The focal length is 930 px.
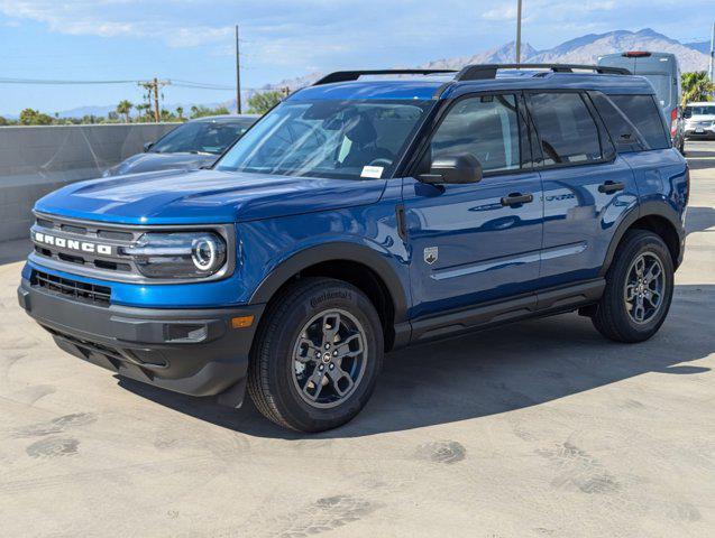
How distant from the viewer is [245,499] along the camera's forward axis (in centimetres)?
399

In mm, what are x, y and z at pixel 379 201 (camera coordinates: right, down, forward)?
(117, -353, 4844)

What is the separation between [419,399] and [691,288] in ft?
13.8

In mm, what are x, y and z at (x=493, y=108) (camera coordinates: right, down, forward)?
(813, -964, 5586)

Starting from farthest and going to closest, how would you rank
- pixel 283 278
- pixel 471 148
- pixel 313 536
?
1. pixel 471 148
2. pixel 283 278
3. pixel 313 536

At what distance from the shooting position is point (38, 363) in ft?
19.7

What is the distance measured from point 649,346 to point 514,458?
8.30ft

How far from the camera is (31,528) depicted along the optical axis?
3.71m

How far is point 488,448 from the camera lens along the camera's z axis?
15.0 ft

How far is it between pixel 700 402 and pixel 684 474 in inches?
45.8

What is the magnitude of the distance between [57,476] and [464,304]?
7.81 ft

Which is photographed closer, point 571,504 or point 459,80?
point 571,504

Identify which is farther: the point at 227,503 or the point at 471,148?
the point at 471,148

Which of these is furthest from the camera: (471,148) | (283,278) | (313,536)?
(471,148)

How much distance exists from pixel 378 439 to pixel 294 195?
1298 mm

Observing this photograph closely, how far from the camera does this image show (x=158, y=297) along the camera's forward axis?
4273 millimetres

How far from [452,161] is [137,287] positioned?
5.74 feet

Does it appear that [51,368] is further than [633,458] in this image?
Yes

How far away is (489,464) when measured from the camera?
4375mm

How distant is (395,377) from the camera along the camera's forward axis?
19.0 feet

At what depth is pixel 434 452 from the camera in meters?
4.54

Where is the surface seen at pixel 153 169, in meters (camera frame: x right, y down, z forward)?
(-2.35, -1.14, 10.73)

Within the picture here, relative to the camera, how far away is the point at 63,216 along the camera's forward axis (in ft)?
15.4
